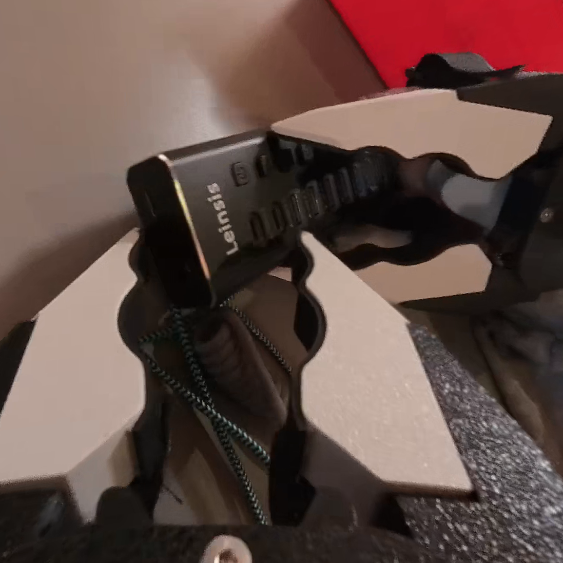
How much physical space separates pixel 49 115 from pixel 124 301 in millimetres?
88

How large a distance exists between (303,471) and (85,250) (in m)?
0.101

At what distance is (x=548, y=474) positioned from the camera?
0.071 meters

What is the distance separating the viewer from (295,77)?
24.3 cm

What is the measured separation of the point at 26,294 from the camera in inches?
4.64

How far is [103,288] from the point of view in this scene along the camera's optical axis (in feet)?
0.316

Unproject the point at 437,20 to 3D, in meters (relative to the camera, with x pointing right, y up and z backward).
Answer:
(0.091, 0.159, -0.265)

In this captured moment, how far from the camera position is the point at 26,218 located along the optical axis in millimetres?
122

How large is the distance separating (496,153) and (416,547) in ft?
0.502

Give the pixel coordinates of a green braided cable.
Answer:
(209,406)

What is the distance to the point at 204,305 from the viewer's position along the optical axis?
5.09 inches

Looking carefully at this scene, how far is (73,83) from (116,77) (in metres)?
0.019

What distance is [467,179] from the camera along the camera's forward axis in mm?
203

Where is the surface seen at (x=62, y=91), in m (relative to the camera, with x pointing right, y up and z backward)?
(-0.082, 0.070, -0.140)

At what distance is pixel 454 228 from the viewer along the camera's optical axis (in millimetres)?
202

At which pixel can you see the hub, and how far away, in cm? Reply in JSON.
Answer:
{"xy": [241, 209], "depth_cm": 13.6}
